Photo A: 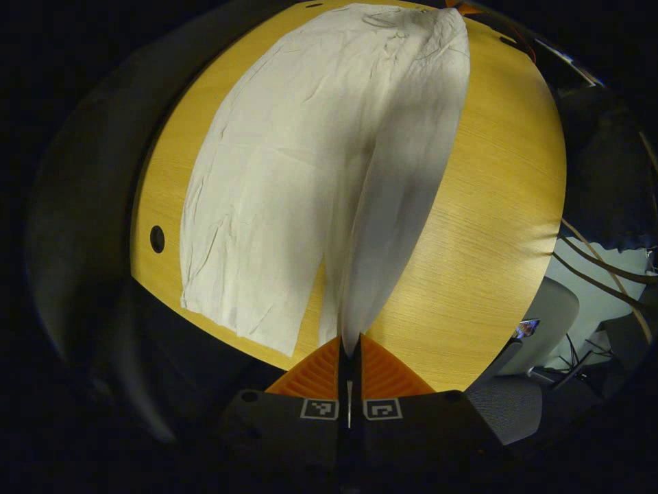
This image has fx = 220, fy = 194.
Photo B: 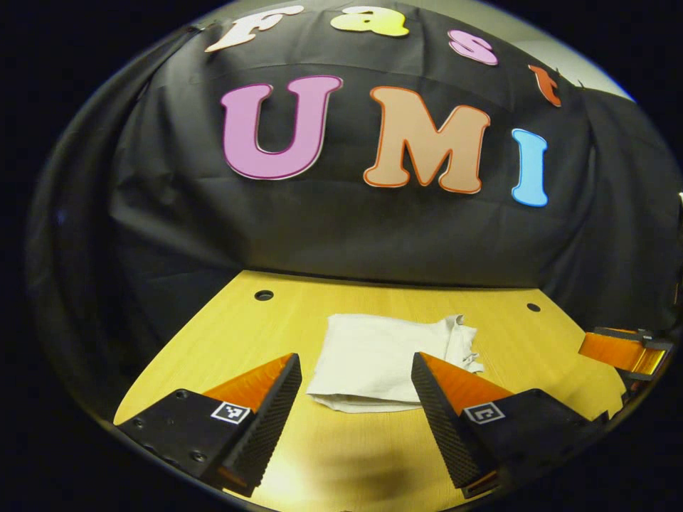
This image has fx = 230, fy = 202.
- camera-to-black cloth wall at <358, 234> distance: 58.6 cm
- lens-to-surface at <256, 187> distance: 52.6 cm
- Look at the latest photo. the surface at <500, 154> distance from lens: 43.0 cm
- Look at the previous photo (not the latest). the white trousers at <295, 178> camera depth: 22.6 cm
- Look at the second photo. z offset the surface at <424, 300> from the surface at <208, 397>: 53.1 cm
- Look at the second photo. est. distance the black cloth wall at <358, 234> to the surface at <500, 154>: 46.5 cm
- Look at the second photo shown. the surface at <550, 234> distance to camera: 51.3 cm
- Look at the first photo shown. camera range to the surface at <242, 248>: 25.0 cm
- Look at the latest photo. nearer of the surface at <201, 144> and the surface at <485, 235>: The surface at <201, 144>
